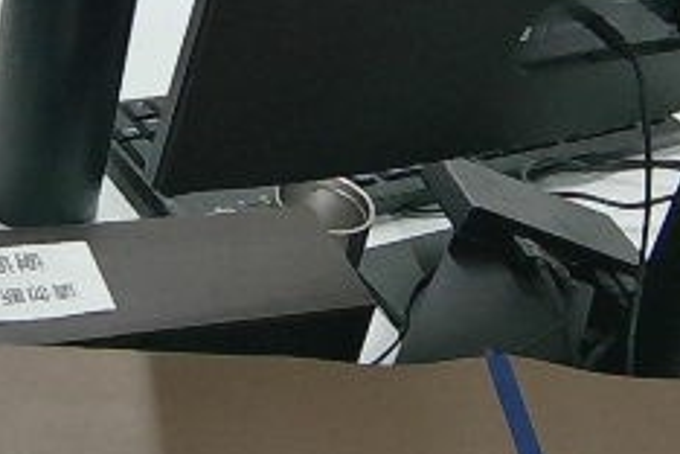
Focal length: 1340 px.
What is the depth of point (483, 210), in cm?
73.8
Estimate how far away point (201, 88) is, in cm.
54.9
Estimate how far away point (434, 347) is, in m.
0.679
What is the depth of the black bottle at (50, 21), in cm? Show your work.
Physical size: about 6.7 cm
Endpoints: (0, 12), (129, 35)
Apparent size = sqrt((129 - 0)^2 + (35 - 12)^2) = 131 px
Depth = focal length * physical size / apparent size = 1340 * 6.7 / 131 = 68.5 cm
